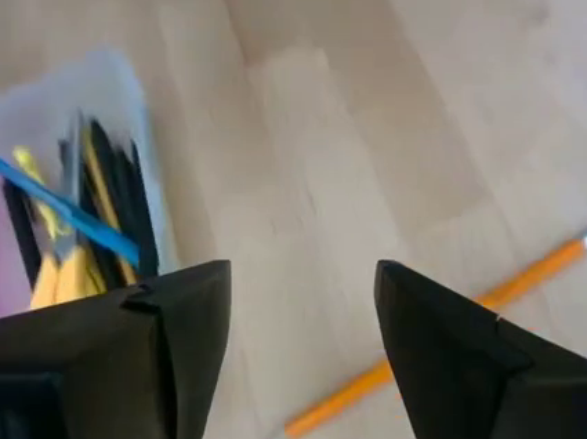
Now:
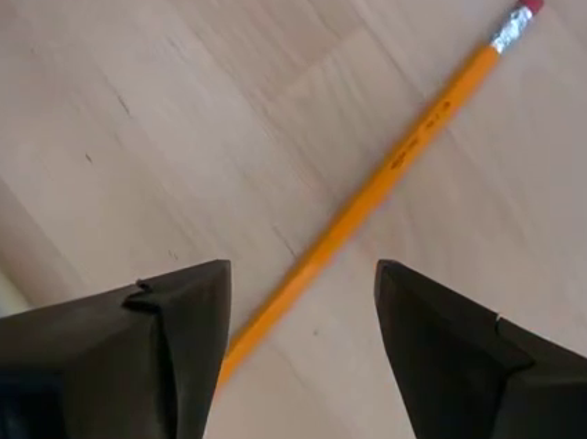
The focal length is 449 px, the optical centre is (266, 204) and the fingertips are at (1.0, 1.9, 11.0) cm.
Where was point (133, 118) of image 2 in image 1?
[317, 216]
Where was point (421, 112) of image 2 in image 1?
[522, 269]
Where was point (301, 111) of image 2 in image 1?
[436, 244]
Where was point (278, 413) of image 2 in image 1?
out of view
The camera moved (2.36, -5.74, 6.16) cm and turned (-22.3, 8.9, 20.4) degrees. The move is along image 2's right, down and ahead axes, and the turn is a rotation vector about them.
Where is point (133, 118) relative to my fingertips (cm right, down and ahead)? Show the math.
In image 1: (317, 216)
Lens distortion: small
With the camera's turn undone = (317, 216) rotated by (22.3, -8.9, -20.4) degrees = (217, 30)
Parallax in y = 30 − 118 = -88 px
Pixels from centre = 30 − 204 = -174 px
Depth = (focal length × move down − pixels from centre × move ahead) / parallax = (449 × (-5.74) − (-174) × 6.16) / (-88) = (-2577.26 − (-1071.84)) / (-88) = -1505.42 / (-88) = 17.1 cm
Right of the camera = (x − centre x) × depth / focal length = (133 − 266) × 17.1 / 449 = -5.1 cm
Down from the camera = (y − centre y) × depth / focal length = (118 − 204) × 17.1 / 449 = -3.3 cm
Offset = (right, down, depth) − fingertips = (-5.1, -3.3, 17.1) − (1.0, 1.9, 11.0) = (-6.1, -5.2, 6.1) cm
Between the fingers? no
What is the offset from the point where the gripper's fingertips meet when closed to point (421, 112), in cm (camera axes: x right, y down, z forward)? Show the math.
In image 1: (522, 269)
Lens distortion: small
With the camera's turn undone = (522, 269) rotated by (22.3, -8.9, -20.4) degrees = (424, 15)
Parallax in y = 15 − 112 = -97 px
Pixels from centre = 15 − 204 = -189 px
Depth = (focal length × move down − pixels from centre × move ahead) / parallax = (449 × (-5.74) − (-189) × 6.16) / (-97) = (-2577.26 − (-1164.24)) / (-97) = -1413.02 / (-97) = 14.6 cm
Right of the camera = (x − centre x) × depth / focal length = (421 − 266) × 14.6 / 449 = 5.0 cm
Down from the camera = (y − centre y) × depth / focal length = (112 − 204) × 14.6 / 449 = -3.0 cm
Offset = (right, down, depth) − fingertips = (5.0, -3.0, 14.6) − (1.0, 1.9, 11.0) = (4.0, -4.9, 3.6) cm
Between the fingers? no
